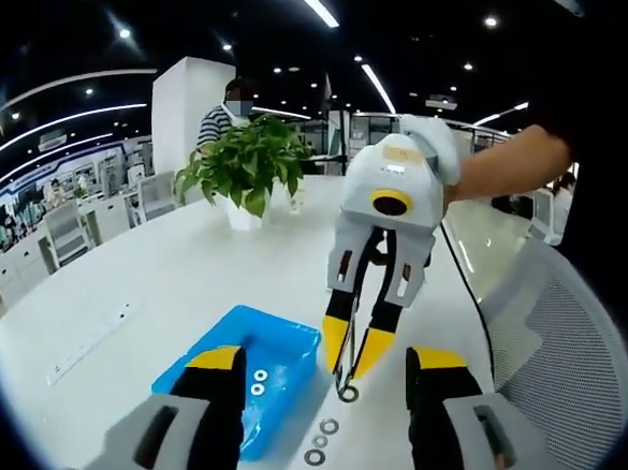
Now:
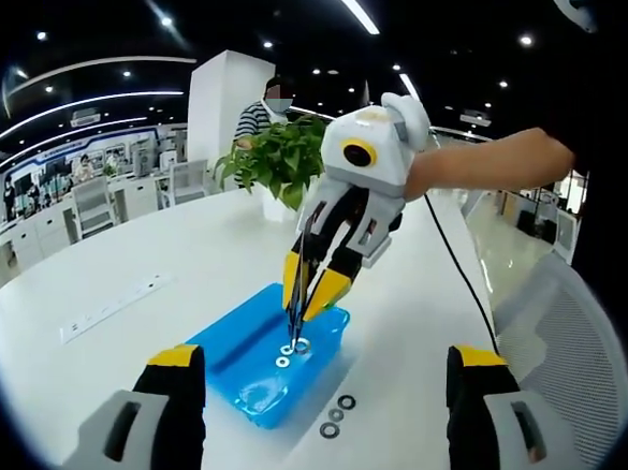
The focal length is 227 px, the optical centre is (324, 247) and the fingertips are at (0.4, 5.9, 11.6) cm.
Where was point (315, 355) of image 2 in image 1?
[289, 382]
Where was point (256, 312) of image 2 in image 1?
[226, 337]
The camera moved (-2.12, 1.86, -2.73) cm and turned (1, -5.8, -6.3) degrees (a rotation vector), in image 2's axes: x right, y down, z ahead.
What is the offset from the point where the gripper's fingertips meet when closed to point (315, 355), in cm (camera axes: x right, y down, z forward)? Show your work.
Match in image 1: (289, 382)
Lens distortion: too large to triangulate
Depth by eye ~ 20.3 cm
Right of the camera ~ -1.0 cm
Down from the camera ~ 10.5 cm
From the fingertips = (right, down, depth) - fingertips = (-1.0, 10.5, 20.3) - (0.4, 5.9, 11.6) = (-1.4, 4.6, 8.7) cm
Between the fingers? no
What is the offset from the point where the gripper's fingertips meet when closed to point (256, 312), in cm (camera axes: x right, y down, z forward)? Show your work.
Match in image 1: (226, 337)
Lens distortion: too large to triangulate
Depth by eye ~ 28.5 cm
Right of the camera ~ -9.2 cm
Down from the camera ~ 8.7 cm
From the fingertips = (right, down, depth) - fingertips = (-9.2, 8.7, 28.5) - (0.4, 5.9, 11.6) = (-9.6, 2.8, 16.9) cm
Between the fingers? no
